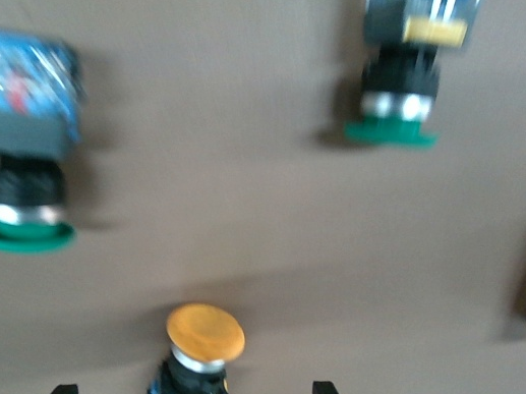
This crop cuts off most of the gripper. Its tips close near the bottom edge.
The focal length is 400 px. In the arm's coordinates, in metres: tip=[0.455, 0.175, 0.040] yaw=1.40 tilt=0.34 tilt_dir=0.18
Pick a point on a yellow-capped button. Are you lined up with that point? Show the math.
Yellow-capped button: at (205, 332)
Going straight down, the gripper lands at: (195, 358)
Error right in the image ~ 0.006 m
Error up in the image ~ 0.008 m
Image right, in the arm's axes = (cos(yaw), sin(yaw)) = (cos(1.40), sin(1.40)) = (0.170, 0.985)
Image up, in the arm's axes = (-sin(yaw), cos(yaw)) = (-0.985, 0.170)
Move = error right * image right + error up * image up = 0.006 * (0.170, 0.985) + 0.008 * (-0.985, 0.170) = (-0.007, 0.007) m
New position = tip + move = (0.455, 0.175) + (-0.007, 0.007) = (0.448, 0.182) m
Distance to move = sqrt((-0.007)**2 + 0.007**2) = 0.010 m
Lined up (within 0.02 m)? 0.010 < 0.02, so yes
